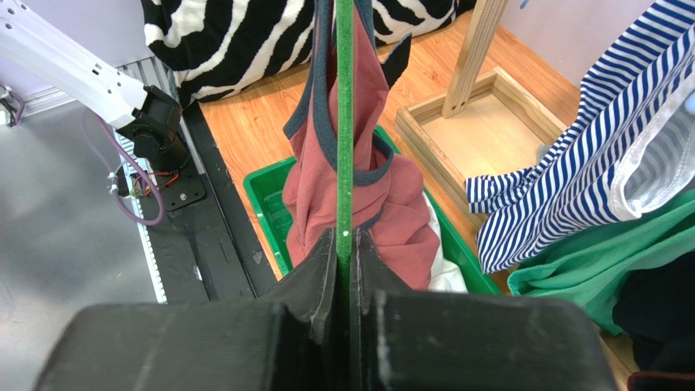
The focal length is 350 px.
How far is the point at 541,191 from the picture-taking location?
42.8 centimetres

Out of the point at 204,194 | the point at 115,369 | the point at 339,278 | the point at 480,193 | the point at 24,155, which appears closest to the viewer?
the point at 115,369

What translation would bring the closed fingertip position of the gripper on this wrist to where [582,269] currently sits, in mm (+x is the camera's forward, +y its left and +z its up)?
(170, -222, -52)

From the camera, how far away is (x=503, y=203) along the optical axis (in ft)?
1.627

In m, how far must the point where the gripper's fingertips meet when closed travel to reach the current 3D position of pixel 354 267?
0.053

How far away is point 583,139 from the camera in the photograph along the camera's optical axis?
39.8cm

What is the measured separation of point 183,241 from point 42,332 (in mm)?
221

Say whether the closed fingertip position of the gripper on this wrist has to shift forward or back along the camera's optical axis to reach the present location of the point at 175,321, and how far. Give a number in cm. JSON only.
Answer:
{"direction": "back", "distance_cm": 11.7}

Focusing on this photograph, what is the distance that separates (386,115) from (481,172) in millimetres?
209

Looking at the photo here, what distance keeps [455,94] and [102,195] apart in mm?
651

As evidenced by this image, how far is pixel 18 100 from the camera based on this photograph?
2.299 ft

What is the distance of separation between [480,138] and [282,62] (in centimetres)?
40.7

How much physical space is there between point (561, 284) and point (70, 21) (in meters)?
0.911

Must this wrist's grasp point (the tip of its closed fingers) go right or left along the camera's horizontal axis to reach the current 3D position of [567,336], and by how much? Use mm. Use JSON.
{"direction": "right", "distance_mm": 21}

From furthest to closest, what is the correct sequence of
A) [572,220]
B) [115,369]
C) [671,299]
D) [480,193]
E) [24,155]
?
[24,155] → [480,193] → [671,299] → [572,220] → [115,369]

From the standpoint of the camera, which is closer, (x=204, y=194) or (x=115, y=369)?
(x=115, y=369)

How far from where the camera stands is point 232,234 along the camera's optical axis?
0.577m

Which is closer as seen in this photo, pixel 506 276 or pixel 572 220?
pixel 572 220

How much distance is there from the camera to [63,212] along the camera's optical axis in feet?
1.938

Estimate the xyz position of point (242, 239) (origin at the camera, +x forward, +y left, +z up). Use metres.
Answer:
(0.574, 0.165, -0.075)

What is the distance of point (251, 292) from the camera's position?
1.711 feet

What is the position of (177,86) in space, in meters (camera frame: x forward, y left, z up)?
(0.641, 0.305, 0.198)

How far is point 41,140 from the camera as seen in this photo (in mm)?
669

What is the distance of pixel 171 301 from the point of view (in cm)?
51.1

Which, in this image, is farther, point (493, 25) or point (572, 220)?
point (493, 25)

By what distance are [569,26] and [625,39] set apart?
0.333 m

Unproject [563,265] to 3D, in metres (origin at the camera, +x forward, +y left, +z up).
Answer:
(0.355, -0.225, -0.073)
